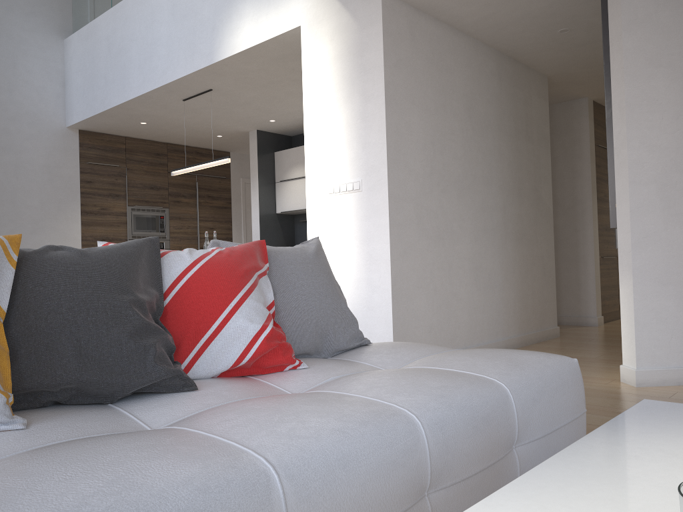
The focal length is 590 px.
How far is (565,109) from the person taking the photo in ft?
21.7

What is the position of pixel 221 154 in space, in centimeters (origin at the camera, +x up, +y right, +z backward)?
(149, -177, -869)

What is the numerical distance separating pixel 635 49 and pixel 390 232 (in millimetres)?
1757

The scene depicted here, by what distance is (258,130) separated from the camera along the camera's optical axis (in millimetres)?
7476

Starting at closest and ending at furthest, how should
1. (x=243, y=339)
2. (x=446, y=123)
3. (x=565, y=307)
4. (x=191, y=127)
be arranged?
1. (x=243, y=339)
2. (x=446, y=123)
3. (x=565, y=307)
4. (x=191, y=127)

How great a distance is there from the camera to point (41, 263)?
143 cm

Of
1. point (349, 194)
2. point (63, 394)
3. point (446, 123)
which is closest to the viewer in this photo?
point (63, 394)

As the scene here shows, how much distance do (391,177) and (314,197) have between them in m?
0.67

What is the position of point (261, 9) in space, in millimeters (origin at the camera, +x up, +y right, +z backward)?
(1916, -620, -4598)

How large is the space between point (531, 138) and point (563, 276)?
198 centimetres

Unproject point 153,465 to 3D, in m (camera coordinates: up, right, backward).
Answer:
(-0.33, -0.30, -0.93)

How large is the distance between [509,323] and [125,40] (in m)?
4.69

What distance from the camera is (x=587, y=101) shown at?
21.2 ft

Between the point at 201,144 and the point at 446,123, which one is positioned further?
the point at 201,144

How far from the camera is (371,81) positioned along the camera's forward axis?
3.86m

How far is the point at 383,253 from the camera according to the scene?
3.80 meters

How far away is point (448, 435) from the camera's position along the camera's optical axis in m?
1.34

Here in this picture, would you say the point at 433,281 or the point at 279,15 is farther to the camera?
the point at 279,15

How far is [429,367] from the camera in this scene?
1758 millimetres

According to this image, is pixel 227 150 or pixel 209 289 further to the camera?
pixel 227 150

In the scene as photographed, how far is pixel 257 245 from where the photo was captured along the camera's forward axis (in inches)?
77.7

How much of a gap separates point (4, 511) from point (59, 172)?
6.95 meters

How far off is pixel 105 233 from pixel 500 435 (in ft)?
22.2
